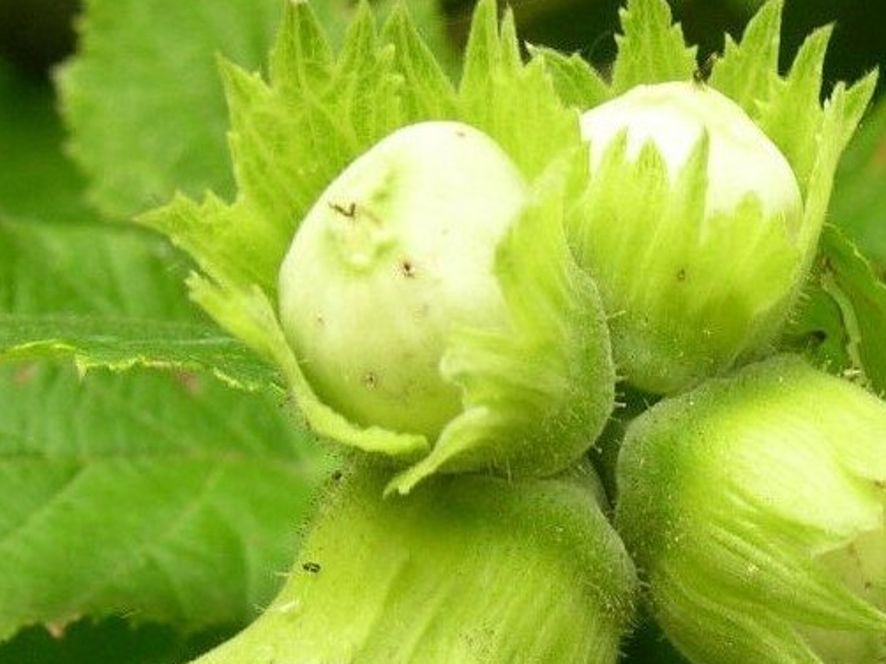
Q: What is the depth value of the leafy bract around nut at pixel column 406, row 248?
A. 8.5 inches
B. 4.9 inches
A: A.
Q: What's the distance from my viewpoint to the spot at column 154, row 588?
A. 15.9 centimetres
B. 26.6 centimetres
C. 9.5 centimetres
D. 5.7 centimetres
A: B.
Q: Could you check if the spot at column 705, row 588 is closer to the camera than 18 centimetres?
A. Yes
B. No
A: B.
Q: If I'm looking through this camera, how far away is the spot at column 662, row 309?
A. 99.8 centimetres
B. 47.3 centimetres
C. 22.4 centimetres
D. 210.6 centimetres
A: C.
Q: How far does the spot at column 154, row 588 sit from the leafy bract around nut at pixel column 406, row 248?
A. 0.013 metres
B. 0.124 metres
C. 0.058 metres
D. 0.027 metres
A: C.
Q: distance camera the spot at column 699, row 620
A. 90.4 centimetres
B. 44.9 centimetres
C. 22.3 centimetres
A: C.
